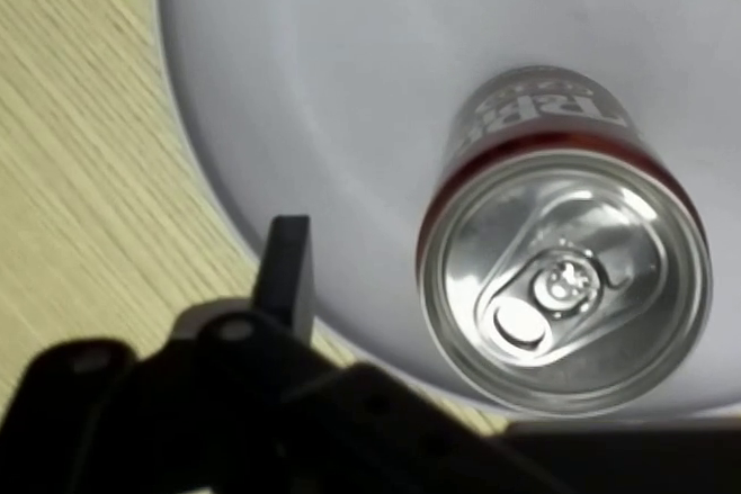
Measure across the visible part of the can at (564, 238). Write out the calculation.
True span ≈ 5.4 cm
Edge pixels: (433, 335), (663, 166)
Span in pixels = sqrt((663 - 433)^2 + (335 - 166)^2) = 285 px
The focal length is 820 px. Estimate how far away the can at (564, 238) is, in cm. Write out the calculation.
Depth = focal length * true span / span in pixels = 820 * 5.4 / 285 = 15.5 cm
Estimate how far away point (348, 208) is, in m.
0.263
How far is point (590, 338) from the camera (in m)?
0.157
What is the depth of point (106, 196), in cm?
28.0
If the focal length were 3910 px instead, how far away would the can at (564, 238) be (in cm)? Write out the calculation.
Depth = focal length * true span / span in pixels = 3910 * 5.4 / 285 = 74.1 cm
